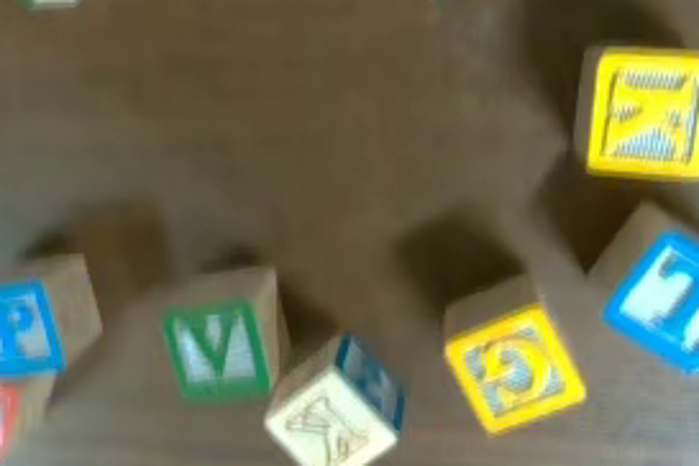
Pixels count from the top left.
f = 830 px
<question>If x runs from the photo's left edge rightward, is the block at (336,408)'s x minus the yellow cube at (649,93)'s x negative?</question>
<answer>Yes</answer>
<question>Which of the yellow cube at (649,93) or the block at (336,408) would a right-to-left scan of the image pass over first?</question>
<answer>The yellow cube</answer>
